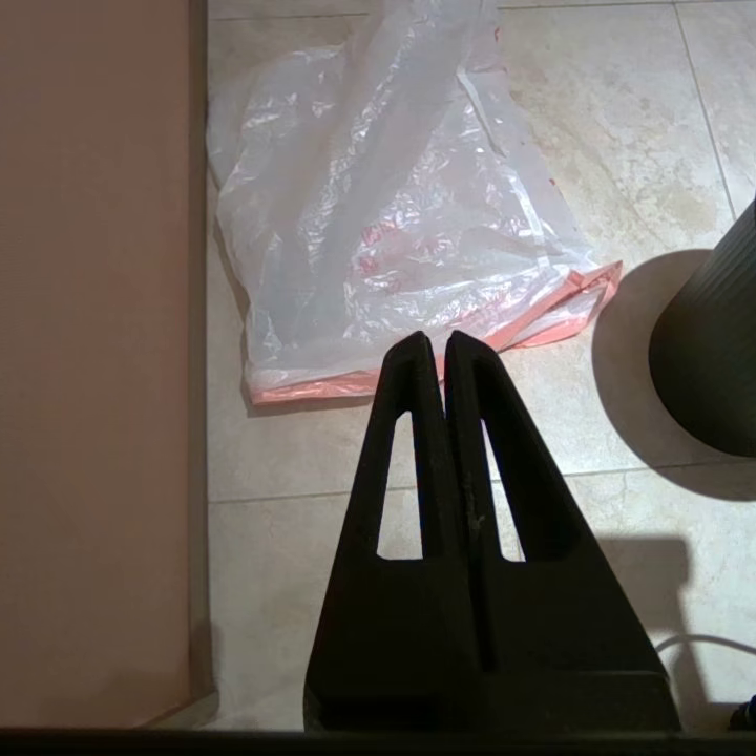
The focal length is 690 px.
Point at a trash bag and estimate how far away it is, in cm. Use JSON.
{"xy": [398, 224], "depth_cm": 72.7}
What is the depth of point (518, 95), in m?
0.835
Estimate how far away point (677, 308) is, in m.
0.672
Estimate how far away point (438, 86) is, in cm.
75.2
